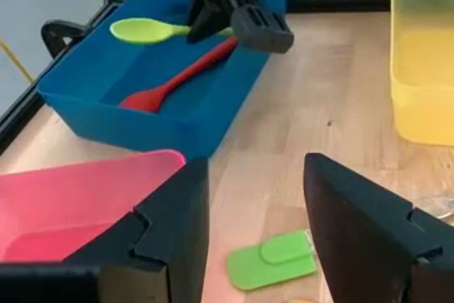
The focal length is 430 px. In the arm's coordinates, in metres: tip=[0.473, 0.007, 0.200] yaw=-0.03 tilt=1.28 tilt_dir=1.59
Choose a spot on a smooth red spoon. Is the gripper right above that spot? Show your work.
Smooth red spoon: at (148, 99)
Going straight down, the gripper lands: below the image
Error right in the image ≈ -0.114 m
Error up in the image ≈ 0.283 m
Image right, in the arm's axes = (cos(yaw), sin(yaw)) = (cos(-0.03), sin(-0.03)) = (1.000, -0.030)
Image up, in the arm's axes = (-sin(yaw), cos(yaw)) = (0.030, 1.000)
Move = error right * image right + error up * image up = -0.114 * (1.000, -0.030) + 0.283 * (0.030, 1.000) = (-0.106, 0.286) m
Goal = tip + move = (0.473, 0.007) + (-0.106, 0.286) = (0.367, 0.293) m
Distance to move = sqrt((-0.106)^2 + 0.286^2) = 0.305 m
Lined up (within 0.02 m)? 0.305 >= 0.02, so no
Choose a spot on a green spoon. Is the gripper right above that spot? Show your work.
Green spoon: at (150, 30)
Going straight down, the gripper lands: below the image
Error right in the image ≈ -0.096 m
Error up in the image ≈ 0.311 m
Image right, in the arm's axes = (cos(yaw), sin(yaw)) = (cos(-0.03), sin(-0.03)) = (1.000, -0.030)
Image up, in the arm's axes = (-sin(yaw), cos(yaw)) = (0.030, 1.000)
Move = error right * image right + error up * image up = -0.096 * (1.000, -0.030) + 0.311 * (0.030, 1.000) = (-0.087, 0.314) m
Goal = tip + move = (0.473, 0.007) + (-0.087, 0.314) = (0.386, 0.321) m
Distance to move = sqrt((-0.087)^2 + 0.314^2) = 0.326 m
Lined up (within 0.02 m)? 0.326 >= 0.02, so no
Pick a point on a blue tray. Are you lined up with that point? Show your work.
Blue tray: at (91, 104)
Going straight down, the gripper lands: below the image
Error right in the image ≈ -0.143 m
Error up in the image ≈ 0.219 m
Image right, in the arm's axes = (cos(yaw), sin(yaw)) = (cos(-0.03), sin(-0.03)) = (1.000, -0.030)
Image up, in the arm's axes = (-sin(yaw), cos(yaw)) = (0.030, 1.000)
Move = error right * image right + error up * image up = -0.143 * (1.000, -0.030) + 0.219 * (0.030, 1.000) = (-0.136, 0.223) m
Goal = tip + move = (0.473, 0.007) + (-0.136, 0.223) = (0.337, 0.230) m
Distance to move = sqrt((-0.136)^2 + 0.223^2) = 0.261 m
Lined up (within 0.02 m)? 0.261 >= 0.02, so no
